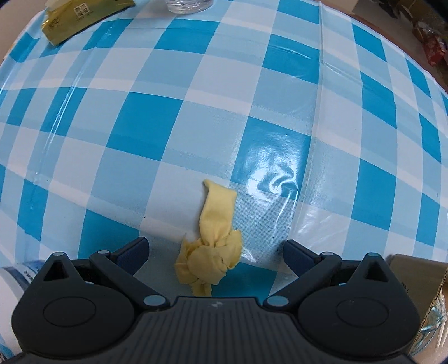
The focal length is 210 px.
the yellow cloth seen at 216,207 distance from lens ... 14 cm
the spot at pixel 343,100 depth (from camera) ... 17 cm
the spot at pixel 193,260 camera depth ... 12 cm
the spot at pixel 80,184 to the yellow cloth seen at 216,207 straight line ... 13 cm
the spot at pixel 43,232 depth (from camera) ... 16 cm
